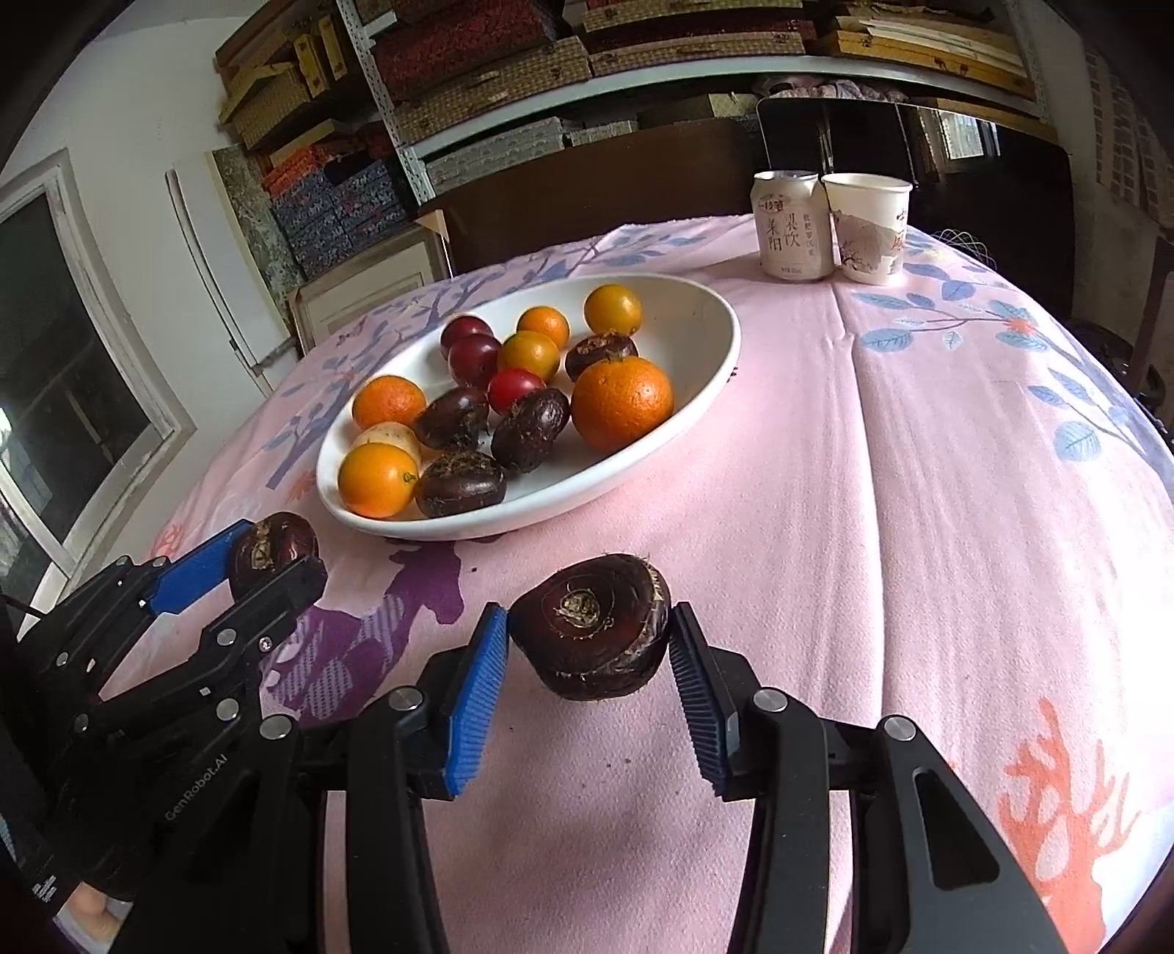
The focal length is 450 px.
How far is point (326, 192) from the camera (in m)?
1.027
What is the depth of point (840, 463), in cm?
16.9
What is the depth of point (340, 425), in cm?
26.4
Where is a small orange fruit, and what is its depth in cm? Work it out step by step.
Location: (621, 398)
Edge pixels: (575, 425), (664, 372)
Apparent size = √((664 - 575)² + (425 - 372)²) = 104 px
True size ≈ 4.4 cm
Distance from the camera = focal length · true size / apparent size = 450 · 4.4 / 104 = 19.0 cm
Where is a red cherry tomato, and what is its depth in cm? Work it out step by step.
Location: (511, 382)
Edge pixels: (490, 401), (531, 372)
Apparent size = √((531 - 490)² + (401 - 372)²) = 50 px
True size ≈ 2.7 cm
Distance from the camera = focal length · true size / apparent size = 450 · 2.7 / 50 = 24.3 cm
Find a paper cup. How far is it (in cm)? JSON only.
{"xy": [870, 207], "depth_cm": 22.5}
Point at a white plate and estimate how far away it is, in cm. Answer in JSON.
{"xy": [690, 332], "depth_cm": 25.2}
